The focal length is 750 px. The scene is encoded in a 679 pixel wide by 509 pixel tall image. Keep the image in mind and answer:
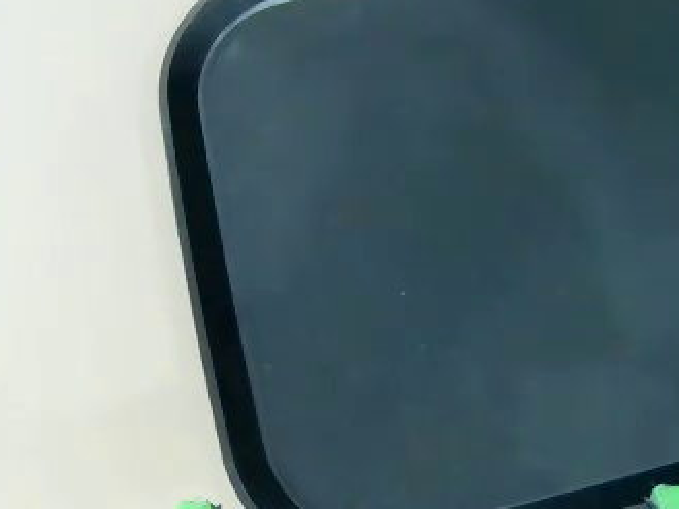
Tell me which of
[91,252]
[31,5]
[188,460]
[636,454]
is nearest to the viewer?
[636,454]

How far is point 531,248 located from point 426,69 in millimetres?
90

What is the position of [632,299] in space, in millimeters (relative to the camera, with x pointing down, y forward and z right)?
(17, 278, 115)

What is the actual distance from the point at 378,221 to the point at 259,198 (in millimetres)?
52

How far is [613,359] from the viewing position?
274mm

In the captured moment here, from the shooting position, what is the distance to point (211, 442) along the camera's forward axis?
0.985 feet

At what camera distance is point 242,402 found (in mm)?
293

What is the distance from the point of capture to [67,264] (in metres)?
0.329

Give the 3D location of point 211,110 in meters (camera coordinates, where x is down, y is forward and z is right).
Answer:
(-0.064, 0.327, -0.058)

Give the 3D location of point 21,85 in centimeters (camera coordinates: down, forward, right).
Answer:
(-8.8, 35.5, -16.4)

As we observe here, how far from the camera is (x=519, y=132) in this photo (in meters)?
0.300

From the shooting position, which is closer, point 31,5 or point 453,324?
point 453,324

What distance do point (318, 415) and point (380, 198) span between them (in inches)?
3.57

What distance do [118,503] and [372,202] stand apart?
0.168 metres

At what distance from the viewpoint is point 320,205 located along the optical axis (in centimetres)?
30.8

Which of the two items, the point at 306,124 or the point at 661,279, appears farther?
the point at 306,124

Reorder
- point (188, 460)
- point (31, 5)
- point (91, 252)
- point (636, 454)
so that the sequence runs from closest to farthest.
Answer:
1. point (636, 454)
2. point (188, 460)
3. point (91, 252)
4. point (31, 5)

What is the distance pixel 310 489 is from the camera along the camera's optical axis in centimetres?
28.5

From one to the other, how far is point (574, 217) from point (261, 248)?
5.06 inches

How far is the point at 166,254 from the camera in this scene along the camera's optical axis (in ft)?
1.052

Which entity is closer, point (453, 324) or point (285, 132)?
point (453, 324)

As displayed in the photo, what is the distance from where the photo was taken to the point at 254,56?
0.329 meters

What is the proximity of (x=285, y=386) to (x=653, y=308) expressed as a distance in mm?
150
